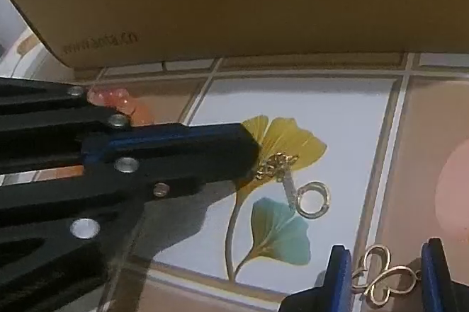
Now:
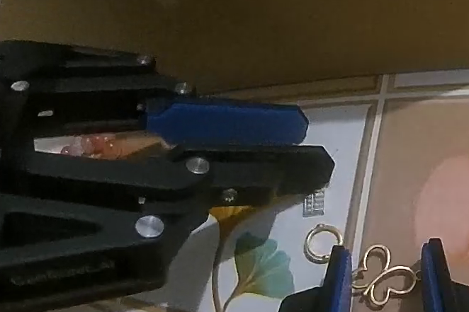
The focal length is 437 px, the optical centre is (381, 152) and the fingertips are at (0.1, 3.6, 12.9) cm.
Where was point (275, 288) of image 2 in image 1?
[291, 253]
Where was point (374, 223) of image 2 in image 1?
[394, 197]
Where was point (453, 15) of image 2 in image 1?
out of view
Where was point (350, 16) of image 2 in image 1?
out of view
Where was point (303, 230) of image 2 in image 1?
[321, 198]
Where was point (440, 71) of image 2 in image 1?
[465, 53]
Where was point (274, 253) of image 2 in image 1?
[292, 219]
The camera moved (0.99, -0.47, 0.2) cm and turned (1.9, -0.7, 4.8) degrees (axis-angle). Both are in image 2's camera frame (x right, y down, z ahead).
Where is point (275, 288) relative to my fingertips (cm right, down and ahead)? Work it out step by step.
In image 1: (291, 253)
Lens distortion: too large to triangulate
Depth by eye ≈ 13.6 cm
Right of the camera ≈ -3.5 cm
Down from the camera ≈ 4.5 cm
Offset = (right, down, depth) - fingertips = (-3.5, 4.5, 13.6) - (0.1, 3.6, 12.9) = (-3.6, 0.9, 0.7) cm
Between the fingers? maybe
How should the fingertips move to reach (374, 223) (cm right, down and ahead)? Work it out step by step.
In image 1: (394, 197)
Lens distortion: small
Without the rotation = (394, 197) rotated by (-1.9, 0.7, -4.8) degrees = (404, 210)
Parallax in x = 404 - 374 = 30 px
Pixels from centre = 404 - 381 = 23 px
Depth = (focal length · move right - pixels from centre · move ahead) / parallax = (437 · 0.99 - 23 · 0.2) / 30 = (432.63 - 4.6) / 30 = 428.03 / 30 = 14.3 cm
Right of the camera = (x - centre x) · depth / focal length = (374 - 381) · 14.3 / 437 = -0.2 cm
Down from the camera = (y - centre y) · depth / focal length = (223 - 152) · 14.3 / 437 = 2.3 cm
Offset = (right, down, depth) - fingertips = (-0.2, 2.3, 14.3) - (0.1, 3.6, 12.9) = (-0.3, -1.3, 1.4) cm
Between the fingers? no
